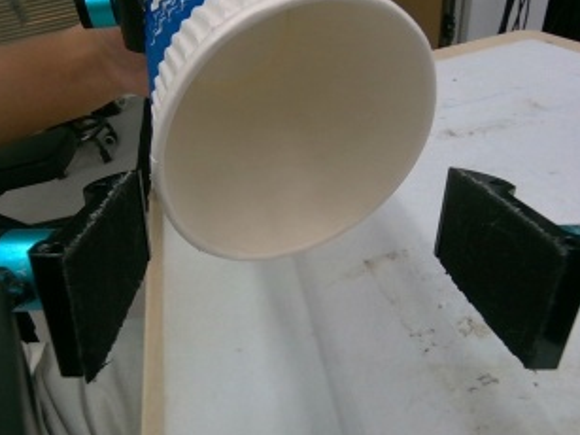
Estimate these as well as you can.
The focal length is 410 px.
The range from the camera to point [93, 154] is 2173 millimeters.
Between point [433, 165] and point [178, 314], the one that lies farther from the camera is point [433, 165].
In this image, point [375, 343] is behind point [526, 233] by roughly 151 millimeters.
